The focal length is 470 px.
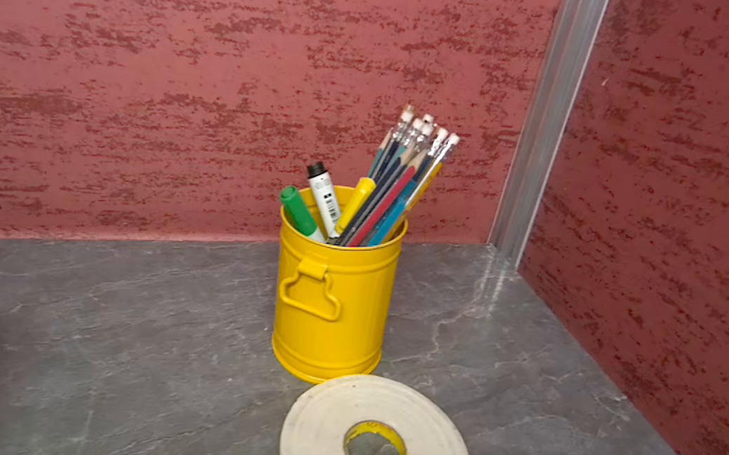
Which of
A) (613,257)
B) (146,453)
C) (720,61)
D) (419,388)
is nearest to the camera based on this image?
(146,453)

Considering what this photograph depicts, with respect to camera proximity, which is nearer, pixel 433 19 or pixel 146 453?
pixel 146 453

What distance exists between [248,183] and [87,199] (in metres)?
0.166

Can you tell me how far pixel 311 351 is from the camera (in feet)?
1.121

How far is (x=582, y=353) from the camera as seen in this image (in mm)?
438

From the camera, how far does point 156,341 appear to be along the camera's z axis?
0.361 metres

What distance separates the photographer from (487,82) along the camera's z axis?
0.538m

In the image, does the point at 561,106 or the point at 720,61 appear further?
the point at 561,106

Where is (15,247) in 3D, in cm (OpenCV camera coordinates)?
(-34.0, 1.8, 43.5)

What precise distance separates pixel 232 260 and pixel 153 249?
0.082 meters

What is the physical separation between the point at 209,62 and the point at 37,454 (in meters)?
0.332

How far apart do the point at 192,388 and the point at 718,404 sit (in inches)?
15.88

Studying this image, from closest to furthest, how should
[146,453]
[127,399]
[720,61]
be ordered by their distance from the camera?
[146,453], [127,399], [720,61]

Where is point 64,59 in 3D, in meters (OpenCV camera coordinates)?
(-0.268, -0.139, 0.413)

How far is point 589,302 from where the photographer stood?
511mm

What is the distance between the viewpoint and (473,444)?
1.078ft

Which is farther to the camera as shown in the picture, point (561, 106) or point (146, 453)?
point (561, 106)

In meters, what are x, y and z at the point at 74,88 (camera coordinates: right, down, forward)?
(-0.267, -0.118, 0.425)

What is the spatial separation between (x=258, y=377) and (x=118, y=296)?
0.508 ft

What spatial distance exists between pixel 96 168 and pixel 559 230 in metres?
0.504

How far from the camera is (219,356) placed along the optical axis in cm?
35.9

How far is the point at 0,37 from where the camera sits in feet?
1.290

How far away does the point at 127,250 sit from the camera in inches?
18.15
